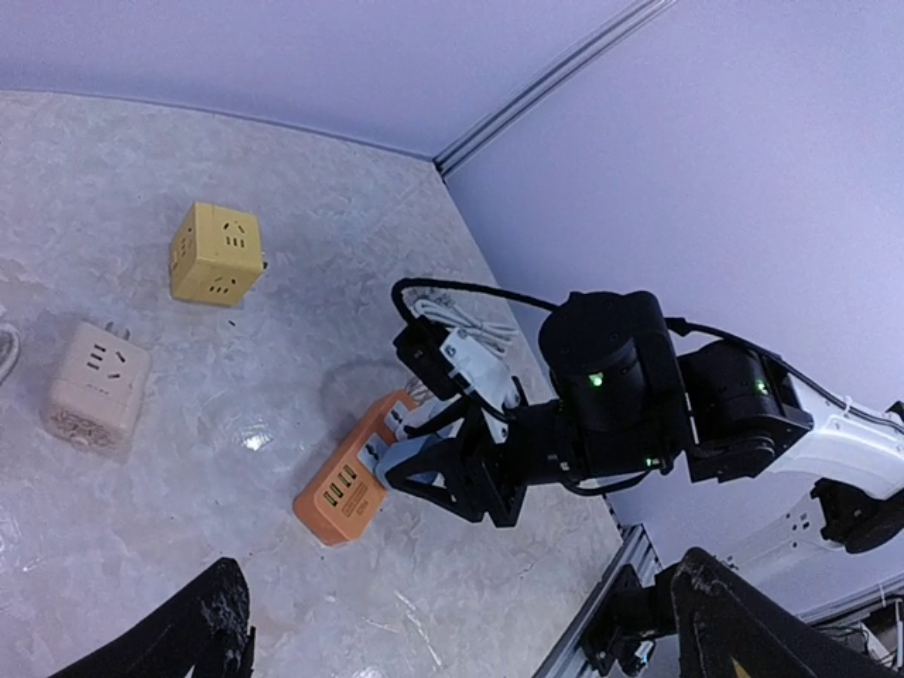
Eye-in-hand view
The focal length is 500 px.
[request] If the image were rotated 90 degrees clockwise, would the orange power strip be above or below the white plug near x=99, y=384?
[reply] Below
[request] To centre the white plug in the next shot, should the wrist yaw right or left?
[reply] Left
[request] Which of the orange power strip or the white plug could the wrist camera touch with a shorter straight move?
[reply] The white plug
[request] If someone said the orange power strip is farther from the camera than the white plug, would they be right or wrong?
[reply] Right
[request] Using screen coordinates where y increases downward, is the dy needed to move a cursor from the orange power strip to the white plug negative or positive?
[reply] Negative
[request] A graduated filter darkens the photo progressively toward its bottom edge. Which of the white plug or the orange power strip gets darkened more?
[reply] The orange power strip
